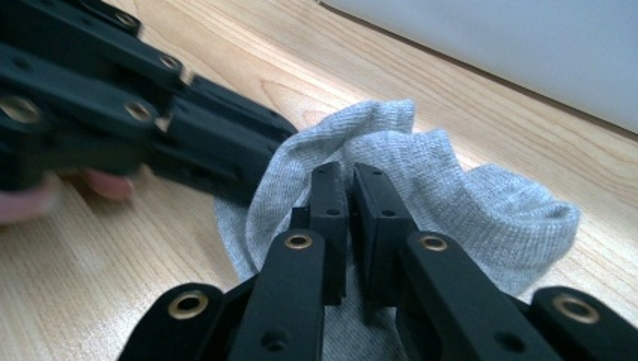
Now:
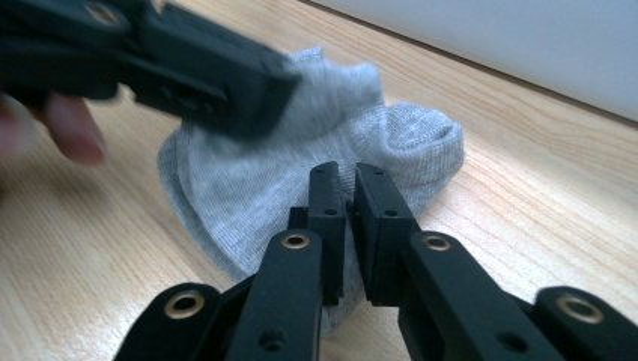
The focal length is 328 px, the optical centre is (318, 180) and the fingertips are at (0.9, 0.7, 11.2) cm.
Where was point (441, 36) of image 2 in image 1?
[492, 61]
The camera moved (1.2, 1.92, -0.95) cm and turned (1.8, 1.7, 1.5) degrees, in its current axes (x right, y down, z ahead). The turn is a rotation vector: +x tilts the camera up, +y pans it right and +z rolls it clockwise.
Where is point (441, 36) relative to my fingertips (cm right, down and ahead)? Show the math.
Match in image 1: (492, 61)
Lens distortion: small
Corrected for the turn = (492, 61) rotated by (-1.8, -1.7, -1.5) degrees = (475, 70)
Parallax in x = 475 − 441 = 34 px
Pixels from centre = 475 − 318 = 157 px
Depth = (focal length × move right − pixels from centre × move ahead) ÷ parallax = (328 × 1.2 − 157 × (-0.95)) ÷ 34 = (393.6 − (-149.15)) ÷ 34 = 542.75 ÷ 34 = 16.0 cm
Right of the camera = (x − centre x) × depth ÷ focal length = (441 − 318) × 16.0 ÷ 328 = 6.0 cm
Down from the camera = (y − centre y) × depth ÷ focal length = (36 − 180) × 16.0 ÷ 328 = -7.0 cm
Offset = (right, down, depth) − fingertips = (6.0, -7.0, 16.0) − (0.9, 0.7, 11.2) = (5.1, -7.7, 4.8) cm
Between the fingers? no
